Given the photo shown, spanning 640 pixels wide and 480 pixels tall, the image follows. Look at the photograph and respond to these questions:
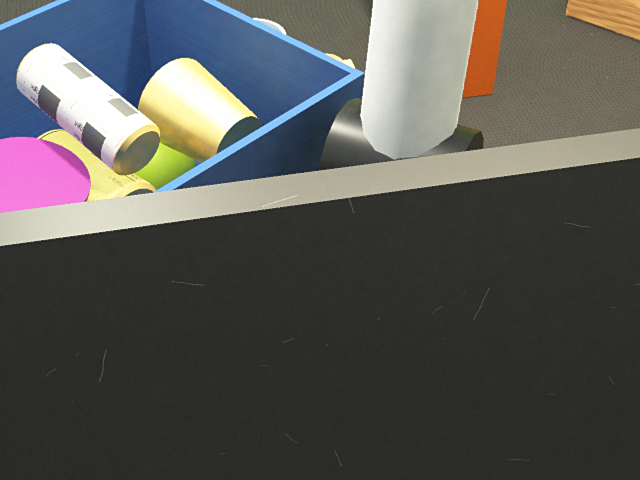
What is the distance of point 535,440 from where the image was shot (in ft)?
1.831

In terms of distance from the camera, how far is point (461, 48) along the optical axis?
73.8 cm

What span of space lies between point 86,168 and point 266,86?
0.670 ft

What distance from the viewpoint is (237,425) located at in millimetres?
488

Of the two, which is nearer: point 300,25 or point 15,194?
point 15,194

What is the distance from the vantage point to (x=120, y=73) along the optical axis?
3.493 ft

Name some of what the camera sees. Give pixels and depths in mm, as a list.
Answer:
- cup [195,110]: 883 mm

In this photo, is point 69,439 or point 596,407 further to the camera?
point 596,407

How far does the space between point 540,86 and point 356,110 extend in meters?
1.854

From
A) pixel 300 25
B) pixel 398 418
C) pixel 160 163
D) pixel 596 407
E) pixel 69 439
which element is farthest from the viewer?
pixel 300 25

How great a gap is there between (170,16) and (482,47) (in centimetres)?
151.9

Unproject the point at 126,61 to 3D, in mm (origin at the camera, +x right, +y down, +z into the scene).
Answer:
(-205, -189, 1063)

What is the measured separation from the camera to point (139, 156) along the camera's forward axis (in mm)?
853

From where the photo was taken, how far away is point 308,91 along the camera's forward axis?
931 mm

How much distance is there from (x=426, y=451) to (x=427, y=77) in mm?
306

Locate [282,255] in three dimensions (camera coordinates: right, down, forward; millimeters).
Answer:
(-16, 7, 421)

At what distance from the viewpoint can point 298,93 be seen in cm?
94.3

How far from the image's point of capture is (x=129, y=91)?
3.567 ft
